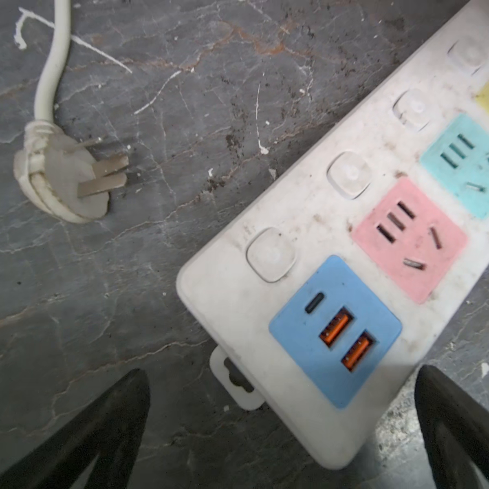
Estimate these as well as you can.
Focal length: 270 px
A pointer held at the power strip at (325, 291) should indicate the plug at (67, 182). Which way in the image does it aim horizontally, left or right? left
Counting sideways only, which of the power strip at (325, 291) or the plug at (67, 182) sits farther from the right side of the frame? the plug
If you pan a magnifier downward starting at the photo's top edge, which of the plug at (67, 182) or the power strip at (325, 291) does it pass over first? the plug
